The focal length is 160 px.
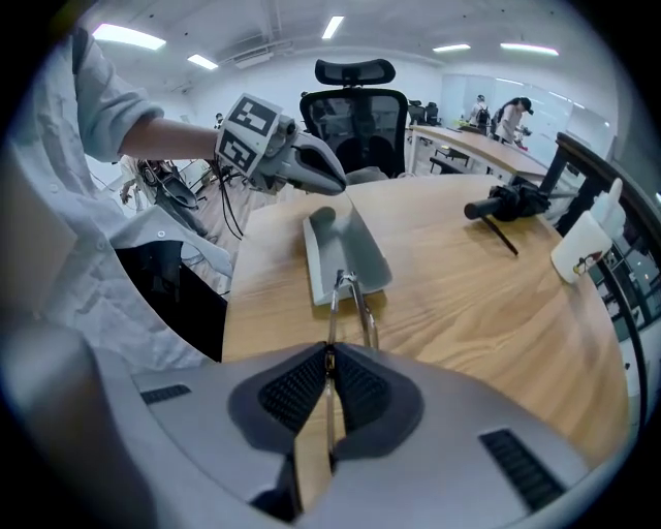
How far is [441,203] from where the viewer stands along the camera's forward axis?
0.28m

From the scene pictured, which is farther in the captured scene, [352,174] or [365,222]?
[352,174]

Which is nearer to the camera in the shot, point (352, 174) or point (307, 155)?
point (307, 155)

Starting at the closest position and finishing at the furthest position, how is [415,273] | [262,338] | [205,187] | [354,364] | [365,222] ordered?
1. [354,364]
2. [262,338]
3. [415,273]
4. [365,222]
5. [205,187]

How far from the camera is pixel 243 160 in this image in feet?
0.55

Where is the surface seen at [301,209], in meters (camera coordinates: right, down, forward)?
(-0.070, -0.121, 0.323)

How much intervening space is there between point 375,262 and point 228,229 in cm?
211.4

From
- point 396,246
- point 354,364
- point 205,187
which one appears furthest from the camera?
point 205,187

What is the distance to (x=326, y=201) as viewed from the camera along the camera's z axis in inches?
12.90

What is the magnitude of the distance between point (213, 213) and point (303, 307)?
9.499 ft

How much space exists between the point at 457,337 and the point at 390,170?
33.43 inches

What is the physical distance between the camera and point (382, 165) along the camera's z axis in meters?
0.71

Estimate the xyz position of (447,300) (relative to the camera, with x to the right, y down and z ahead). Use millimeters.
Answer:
(143, 44, 166)

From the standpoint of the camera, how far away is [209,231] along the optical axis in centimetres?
180.7

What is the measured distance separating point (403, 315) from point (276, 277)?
7.06 inches

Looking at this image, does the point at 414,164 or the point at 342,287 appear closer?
the point at 342,287

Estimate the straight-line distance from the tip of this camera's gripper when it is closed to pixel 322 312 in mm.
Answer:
76

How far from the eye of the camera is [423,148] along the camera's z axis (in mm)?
2870

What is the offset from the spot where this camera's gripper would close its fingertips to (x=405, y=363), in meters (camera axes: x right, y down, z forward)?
(0.044, -0.003, -0.040)

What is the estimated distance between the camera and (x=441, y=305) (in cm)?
16.4

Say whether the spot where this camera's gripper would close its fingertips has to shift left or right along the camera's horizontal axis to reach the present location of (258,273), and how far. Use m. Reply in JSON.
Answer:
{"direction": "left", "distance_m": 0.111}

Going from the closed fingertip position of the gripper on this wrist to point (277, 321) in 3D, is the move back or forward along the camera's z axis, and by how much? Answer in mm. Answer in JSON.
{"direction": "forward", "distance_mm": 75}

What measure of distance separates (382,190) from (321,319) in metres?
0.31

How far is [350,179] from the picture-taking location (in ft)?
2.17

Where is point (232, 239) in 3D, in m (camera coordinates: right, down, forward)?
(-1.167, -0.297, 1.615)

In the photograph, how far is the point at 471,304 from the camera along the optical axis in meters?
0.16

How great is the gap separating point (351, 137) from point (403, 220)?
64.4cm
